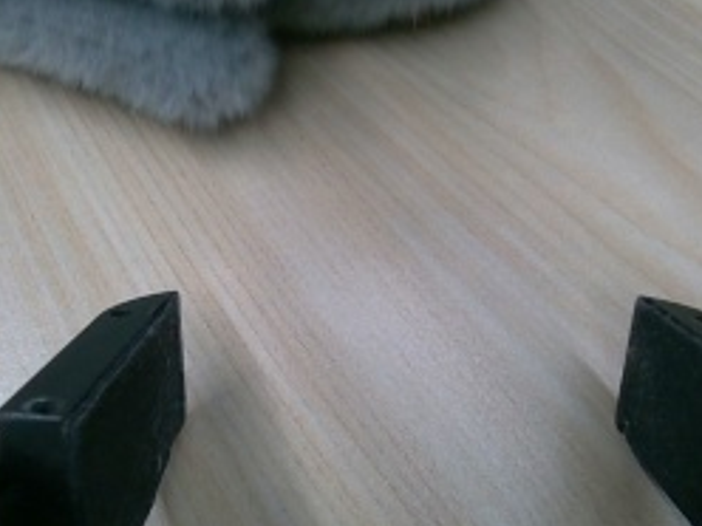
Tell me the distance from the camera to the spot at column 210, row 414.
10 centimeters or so.
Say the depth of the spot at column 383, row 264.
Close to 12 centimeters.
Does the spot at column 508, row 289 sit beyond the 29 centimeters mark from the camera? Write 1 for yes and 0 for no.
0
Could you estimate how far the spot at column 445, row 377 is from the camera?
It's 11 centimeters away.
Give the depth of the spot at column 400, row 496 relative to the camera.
Depth: 10 centimeters.
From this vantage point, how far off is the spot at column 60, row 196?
It's 13 centimeters away.
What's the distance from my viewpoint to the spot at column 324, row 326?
I'd estimate 11 centimeters.
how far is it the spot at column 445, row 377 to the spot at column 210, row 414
Roughly 4 centimeters.
